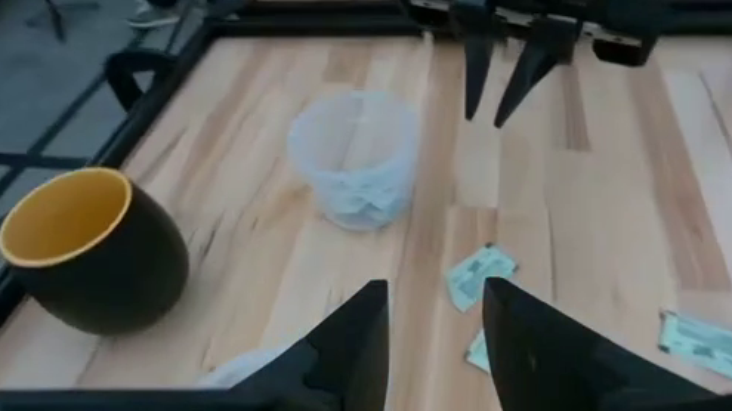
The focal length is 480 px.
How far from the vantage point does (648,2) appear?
0.948 ft

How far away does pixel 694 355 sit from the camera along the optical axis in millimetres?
314

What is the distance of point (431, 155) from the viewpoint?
1.589 ft

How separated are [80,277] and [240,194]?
18.6 cm

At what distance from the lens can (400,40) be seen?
0.64 meters

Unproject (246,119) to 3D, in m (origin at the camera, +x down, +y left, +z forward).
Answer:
(-0.100, 0.138, 0.567)

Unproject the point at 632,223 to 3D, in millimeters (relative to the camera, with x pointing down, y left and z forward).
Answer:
(16, -229, 396)

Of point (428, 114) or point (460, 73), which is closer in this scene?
point (428, 114)

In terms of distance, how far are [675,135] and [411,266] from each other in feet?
1.00

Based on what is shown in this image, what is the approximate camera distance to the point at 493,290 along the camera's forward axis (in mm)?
100

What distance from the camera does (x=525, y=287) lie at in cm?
36.9

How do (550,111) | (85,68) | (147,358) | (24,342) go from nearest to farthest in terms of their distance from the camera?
(147,358) → (24,342) → (550,111) → (85,68)

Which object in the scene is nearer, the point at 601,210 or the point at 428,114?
the point at 601,210

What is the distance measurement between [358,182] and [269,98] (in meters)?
0.27

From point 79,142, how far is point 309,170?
6.348 feet

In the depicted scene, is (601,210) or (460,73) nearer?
(601,210)

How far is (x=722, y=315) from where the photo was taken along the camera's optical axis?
33.0cm

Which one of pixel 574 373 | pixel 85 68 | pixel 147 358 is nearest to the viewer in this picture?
pixel 574 373

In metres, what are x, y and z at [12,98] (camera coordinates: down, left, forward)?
(-0.482, 1.587, 2.250)

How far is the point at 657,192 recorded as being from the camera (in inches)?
16.31

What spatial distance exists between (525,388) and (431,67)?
554 mm

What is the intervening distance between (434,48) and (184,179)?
346 mm

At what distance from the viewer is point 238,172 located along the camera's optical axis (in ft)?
1.66
